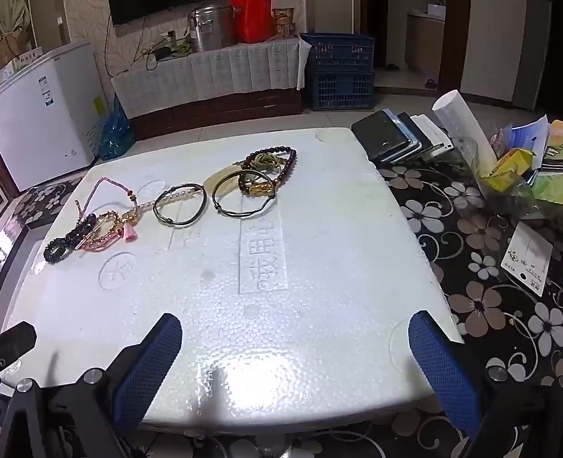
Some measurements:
Which lies at the greater depth: the flowered tablecloth seen at 501,304 or the paper roll seen at 465,125? -> the paper roll
Depth to the point at 387,142, please. Roughly is fine. -> 42 cm
Work out how far the point at 211,47 is from the camera's viewpoint. Roughly is fine. -> 137 cm
